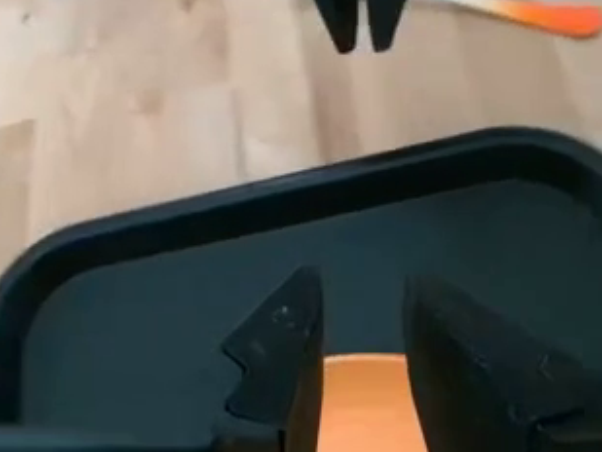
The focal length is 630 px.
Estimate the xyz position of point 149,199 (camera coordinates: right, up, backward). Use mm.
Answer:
(-90, 16, -374)

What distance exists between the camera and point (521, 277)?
0.305 m

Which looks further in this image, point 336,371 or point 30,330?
point 30,330

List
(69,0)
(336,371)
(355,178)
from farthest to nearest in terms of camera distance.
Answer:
1. (69,0)
2. (355,178)
3. (336,371)

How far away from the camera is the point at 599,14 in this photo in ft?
1.133

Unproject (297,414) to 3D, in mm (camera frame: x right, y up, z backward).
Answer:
(0, -20, -69)

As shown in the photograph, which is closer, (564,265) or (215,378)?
(215,378)

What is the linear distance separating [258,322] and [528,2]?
1.123 feet

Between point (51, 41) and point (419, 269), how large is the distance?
310mm

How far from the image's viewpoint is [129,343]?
343mm

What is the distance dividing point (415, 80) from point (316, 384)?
0.977 ft

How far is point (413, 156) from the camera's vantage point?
1.059 feet

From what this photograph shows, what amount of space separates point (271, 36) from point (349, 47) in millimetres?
131

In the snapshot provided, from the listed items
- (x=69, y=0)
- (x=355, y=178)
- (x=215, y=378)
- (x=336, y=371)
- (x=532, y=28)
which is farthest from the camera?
(x=69, y=0)

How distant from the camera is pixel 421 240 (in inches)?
12.74

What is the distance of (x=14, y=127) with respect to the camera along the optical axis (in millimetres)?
422

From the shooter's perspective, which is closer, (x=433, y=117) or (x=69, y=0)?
(x=433, y=117)

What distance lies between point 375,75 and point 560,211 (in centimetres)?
13.1

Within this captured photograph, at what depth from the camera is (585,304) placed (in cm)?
29.3

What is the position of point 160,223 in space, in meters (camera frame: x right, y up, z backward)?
(-0.077, 0.002, -0.347)

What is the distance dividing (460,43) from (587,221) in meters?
0.127

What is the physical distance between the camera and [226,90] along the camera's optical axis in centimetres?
39.1

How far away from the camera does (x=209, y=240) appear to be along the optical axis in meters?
0.353
